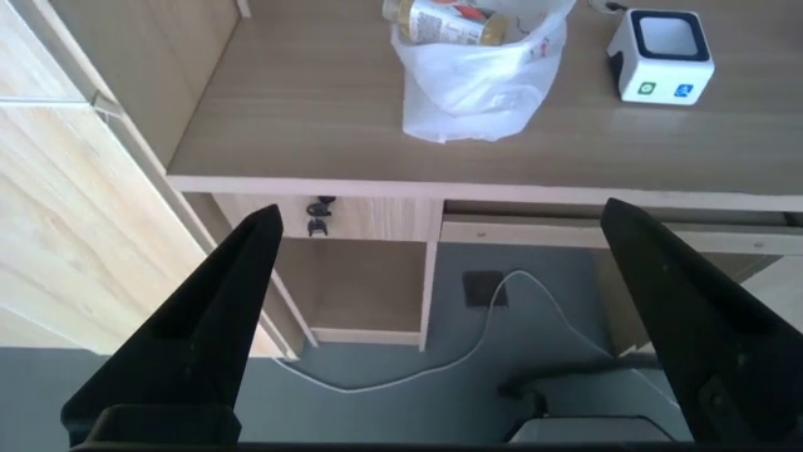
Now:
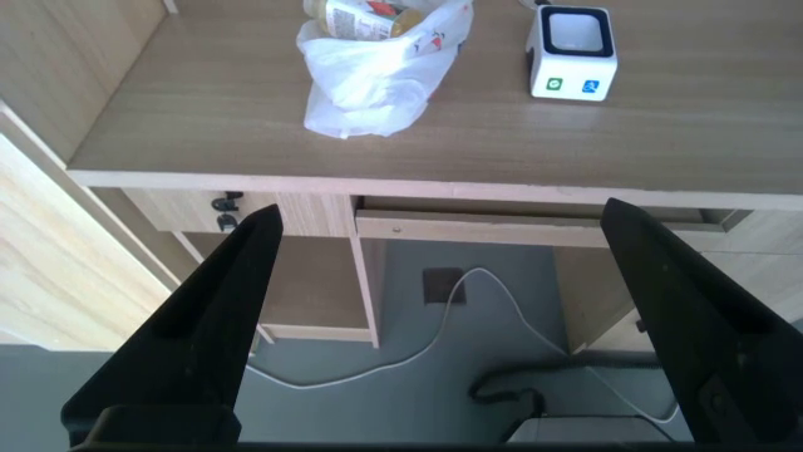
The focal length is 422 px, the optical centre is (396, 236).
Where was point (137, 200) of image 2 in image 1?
[224, 205]
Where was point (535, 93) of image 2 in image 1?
[625, 97]
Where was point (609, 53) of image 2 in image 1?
[705, 57]
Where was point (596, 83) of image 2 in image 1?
[690, 87]
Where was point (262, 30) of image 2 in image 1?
[338, 34]
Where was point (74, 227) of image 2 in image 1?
[160, 233]
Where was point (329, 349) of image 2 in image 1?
[374, 353]
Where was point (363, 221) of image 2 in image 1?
[449, 226]
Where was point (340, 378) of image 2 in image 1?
[387, 382]
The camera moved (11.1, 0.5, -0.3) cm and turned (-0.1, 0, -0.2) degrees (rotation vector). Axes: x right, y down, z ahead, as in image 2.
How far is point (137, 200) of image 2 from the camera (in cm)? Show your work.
Same point in image 1: (224, 205)
Lens distortion: small
Without the rotation = (224, 205) rotated by (0.1, 0, 0.2) degrees = (224, 204)
Parallax in x = 224 - 137 = 87 px
Pixels from centre = 224 - 396 = -172 px
Depth = (focal length * move right - pixels from centre * move ahead) / parallax = (422 * 11.1 - (-172) * (-0.3)) / 87 = (4684.2 - 51.6) / 87 = 4632.6 / 87 = 53.2 cm
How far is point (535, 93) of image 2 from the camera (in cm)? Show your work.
Same point in image 1: (625, 97)
Lens distortion: small
Without the rotation = (625, 97) rotated by (0.1, 0, 0.2) degrees = (626, 97)
Parallax in x = 626 - 535 = 91 px
Pixels from centre = 626 - 396 = 230 px
Depth = (focal length * move right - pixels from centre * move ahead) / parallax = (422 * 11.1 - 230 * (-0.3)) / 91 = (4684.2 - (-69)) / 91 = 4753.2 / 91 = 52.2 cm
